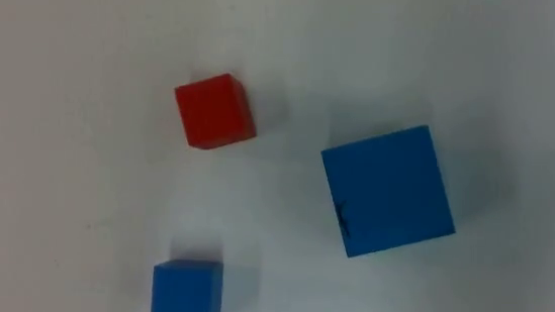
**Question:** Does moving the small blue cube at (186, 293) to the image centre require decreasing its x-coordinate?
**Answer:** no

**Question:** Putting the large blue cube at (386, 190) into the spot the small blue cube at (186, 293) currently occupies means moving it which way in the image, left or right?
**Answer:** left

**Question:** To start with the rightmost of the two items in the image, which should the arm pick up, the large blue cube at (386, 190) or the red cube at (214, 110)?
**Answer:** the large blue cube

